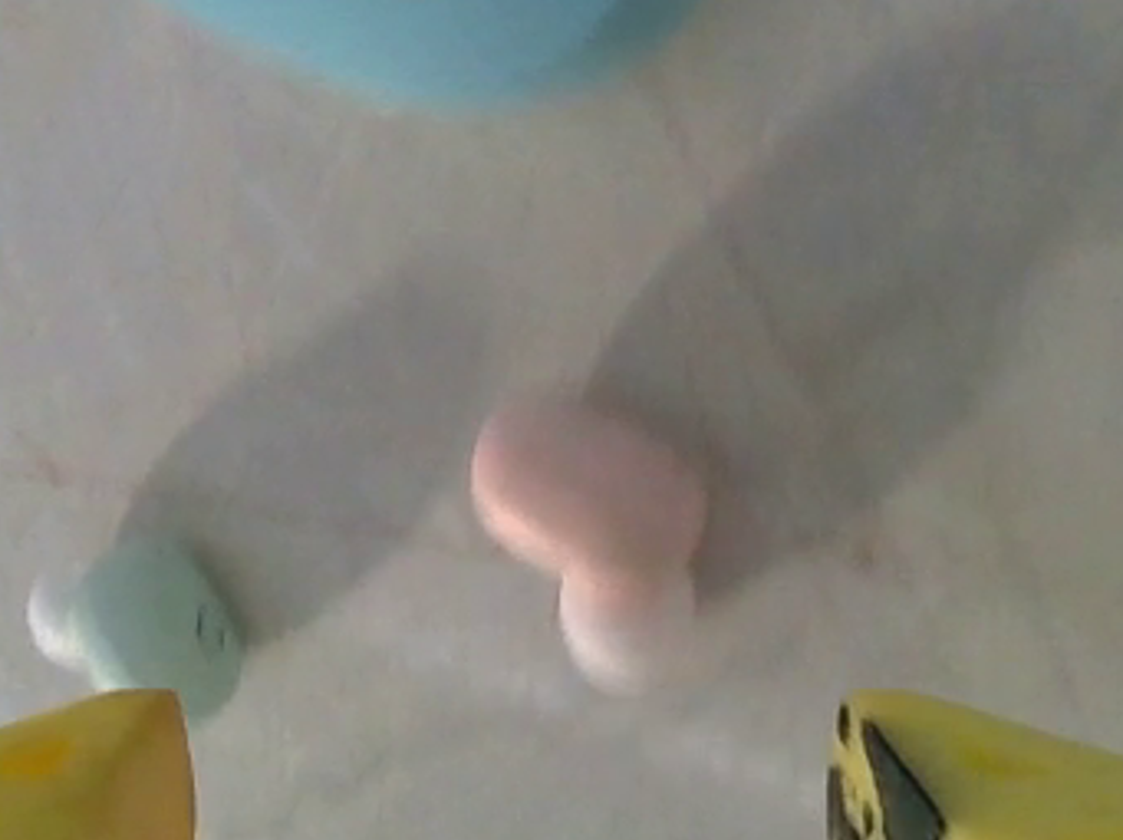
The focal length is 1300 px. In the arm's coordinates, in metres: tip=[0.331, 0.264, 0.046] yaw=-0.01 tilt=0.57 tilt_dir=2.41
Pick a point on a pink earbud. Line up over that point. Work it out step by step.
Pink earbud: at (581, 495)
Going straight down, the gripper lands at: (653, 616)
Offset right in the picture ≈ -0.007 m
Offset up in the picture ≈ 0.011 m
Picture right, in the arm's axes = (cos(yaw), sin(yaw)) = (cos(-0.01), sin(-0.01)) = (1.000, -0.010)
Picture up, in the arm's axes = (-sin(yaw), cos(yaw)) = (0.010, 1.000)
Move = offset right * picture right + offset up * picture up = -0.007 * (1.000, -0.010) + 0.011 * (0.010, 1.000) = (-0.007, 0.011) m
Goal = tip + move = (0.331, 0.264) + (-0.007, 0.011) = (0.324, 0.275) m
Distance to move = sqrt((-0.007)^2 + 0.011^2) = 0.013 m
Already lined up (within 0.02 m)? 0.013 < 0.02, so yes
